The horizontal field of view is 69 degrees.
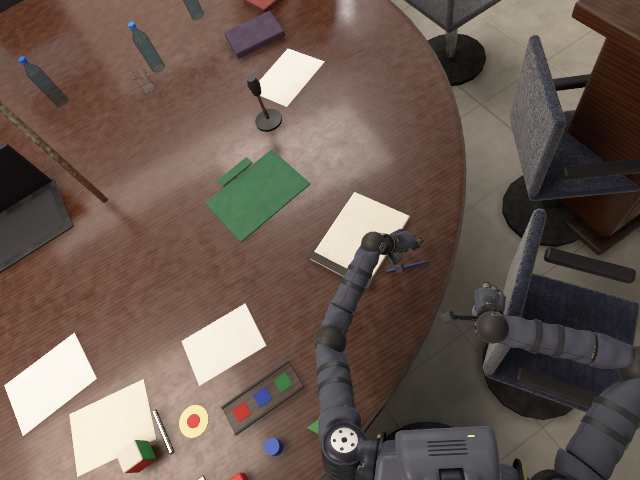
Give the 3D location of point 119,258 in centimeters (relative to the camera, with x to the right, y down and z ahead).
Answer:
(-80.2, 7.4, 187.0)

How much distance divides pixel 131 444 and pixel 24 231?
1118mm

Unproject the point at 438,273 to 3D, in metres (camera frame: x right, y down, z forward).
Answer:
(0.403, 0.114, 1.592)

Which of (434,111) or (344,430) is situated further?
(434,111)

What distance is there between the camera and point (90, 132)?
2.236 meters

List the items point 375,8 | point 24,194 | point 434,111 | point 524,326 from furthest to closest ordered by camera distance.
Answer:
point 375,8, point 24,194, point 434,111, point 524,326

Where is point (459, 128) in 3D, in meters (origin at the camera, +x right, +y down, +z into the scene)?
(0.552, -0.442, 1.852)

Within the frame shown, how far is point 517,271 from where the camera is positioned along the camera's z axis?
134.8 cm

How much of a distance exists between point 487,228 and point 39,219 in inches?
83.59

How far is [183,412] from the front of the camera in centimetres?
153.7

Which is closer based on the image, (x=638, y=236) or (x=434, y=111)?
(x=434, y=111)

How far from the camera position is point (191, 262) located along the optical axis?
1.798 meters

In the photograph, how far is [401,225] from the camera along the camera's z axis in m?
1.688

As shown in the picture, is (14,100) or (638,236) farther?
(14,100)

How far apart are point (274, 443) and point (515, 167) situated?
1.955 metres

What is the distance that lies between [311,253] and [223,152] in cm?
66.0

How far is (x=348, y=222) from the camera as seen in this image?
1.734 metres

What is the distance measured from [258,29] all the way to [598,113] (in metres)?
1.559

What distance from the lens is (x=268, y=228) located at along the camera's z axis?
1.802 metres

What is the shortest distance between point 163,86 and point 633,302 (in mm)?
2207

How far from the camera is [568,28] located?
293.6 centimetres

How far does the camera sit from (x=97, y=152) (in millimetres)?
2165

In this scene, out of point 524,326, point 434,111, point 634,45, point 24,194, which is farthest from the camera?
point 24,194
